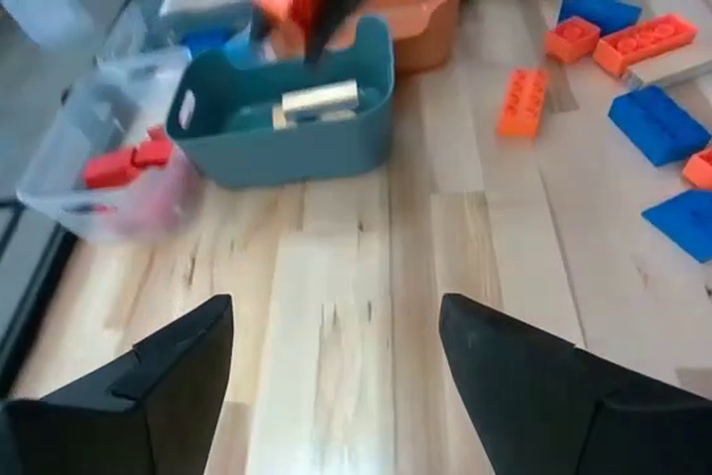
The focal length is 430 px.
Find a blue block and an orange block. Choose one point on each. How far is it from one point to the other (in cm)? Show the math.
Blue block: pixel (669, 136), depth ≈ 31.5 cm
Orange block: pixel (663, 33), depth ≈ 37.2 cm
Gap across the image ≈ 11.4 cm
Depth gap = 37.2 - 31.5 = 5.7 cm
Distance = √(gap across the image² + depth gap²) = √(11.4² + 5.7²) = 12.7 cm
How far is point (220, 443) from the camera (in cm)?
30.0
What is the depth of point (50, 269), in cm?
42.3
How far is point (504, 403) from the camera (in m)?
0.08
